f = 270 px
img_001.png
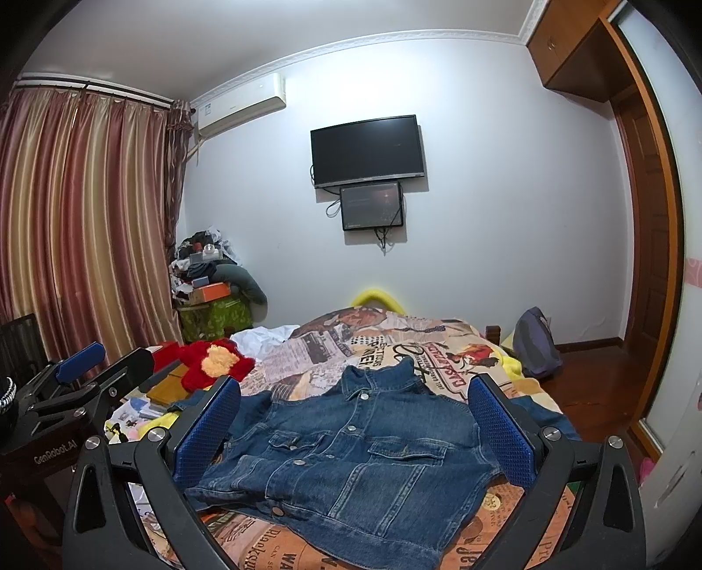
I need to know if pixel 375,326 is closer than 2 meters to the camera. Yep
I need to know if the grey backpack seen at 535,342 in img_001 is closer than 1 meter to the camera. Nope
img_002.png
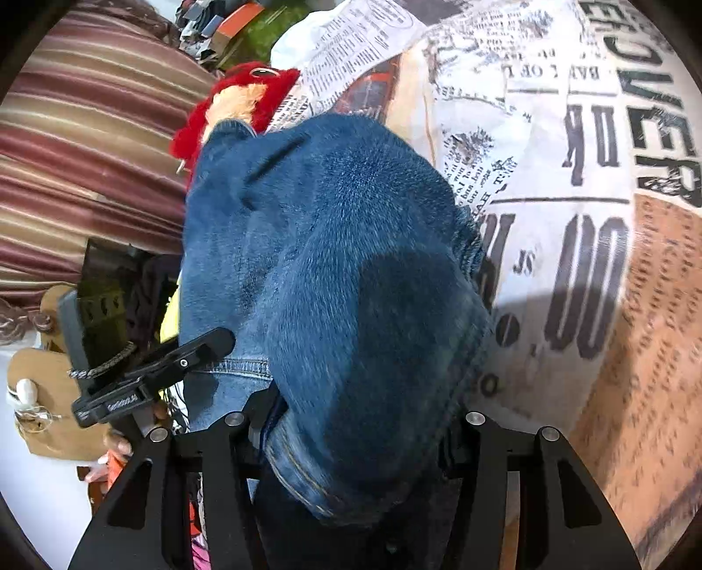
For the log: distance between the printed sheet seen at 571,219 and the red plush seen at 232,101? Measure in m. Around 0.487 meters
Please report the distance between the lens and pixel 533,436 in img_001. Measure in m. Around 0.063 meters
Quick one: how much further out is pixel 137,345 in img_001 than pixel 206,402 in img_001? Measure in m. Around 1.346 meters
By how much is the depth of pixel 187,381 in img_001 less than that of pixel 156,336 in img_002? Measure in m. 0.248 meters
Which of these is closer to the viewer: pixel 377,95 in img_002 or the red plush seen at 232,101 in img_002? Pixel 377,95 in img_002
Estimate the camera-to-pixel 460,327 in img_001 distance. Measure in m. Around 1.009 meters
